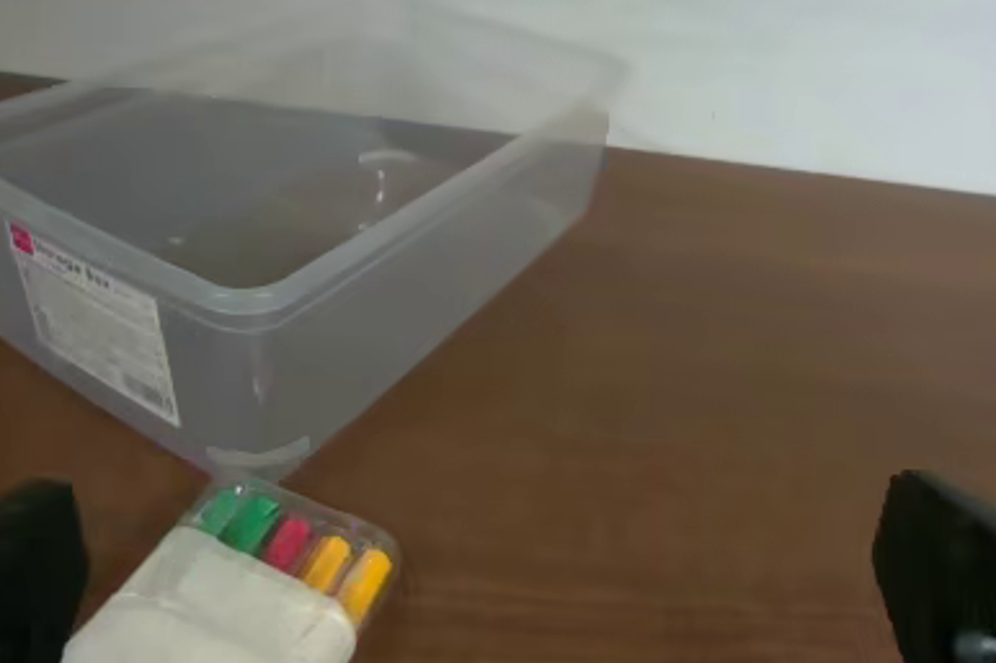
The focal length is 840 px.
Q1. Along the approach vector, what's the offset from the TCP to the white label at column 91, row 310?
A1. 179 millimeters

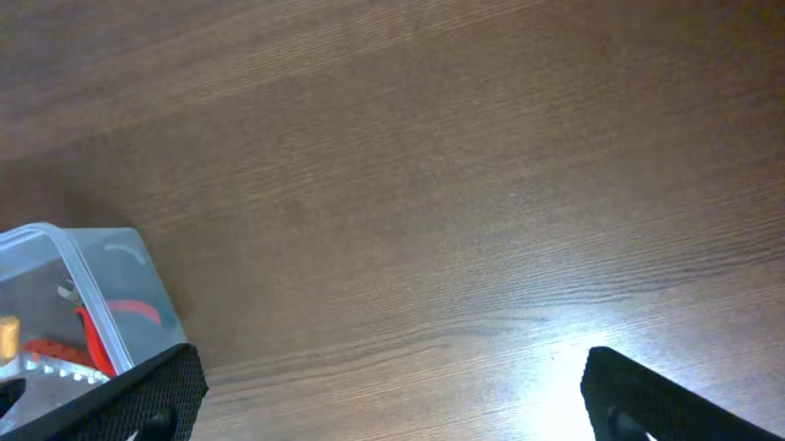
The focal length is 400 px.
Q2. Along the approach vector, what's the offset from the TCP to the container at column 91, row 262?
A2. 170 millimeters

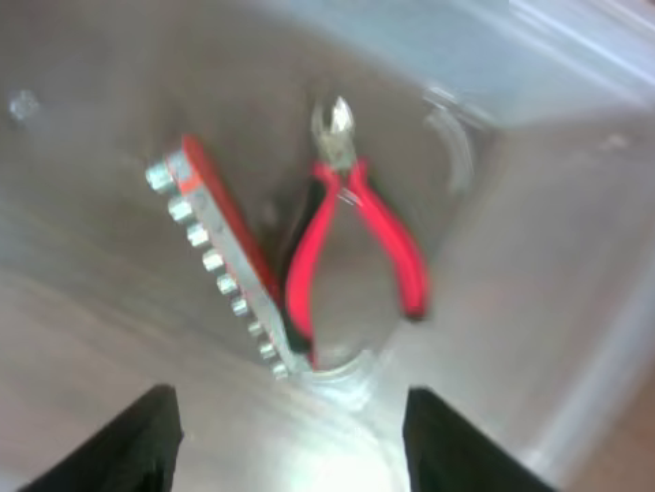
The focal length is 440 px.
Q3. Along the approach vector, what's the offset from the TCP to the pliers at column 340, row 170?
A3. 130 millimeters

